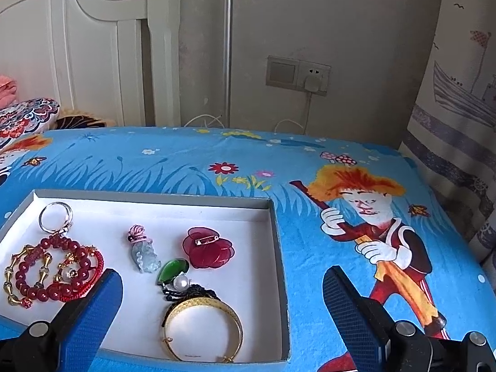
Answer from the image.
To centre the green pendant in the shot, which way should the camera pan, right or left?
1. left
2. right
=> 1
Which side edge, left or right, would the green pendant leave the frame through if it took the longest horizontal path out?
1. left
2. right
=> 2
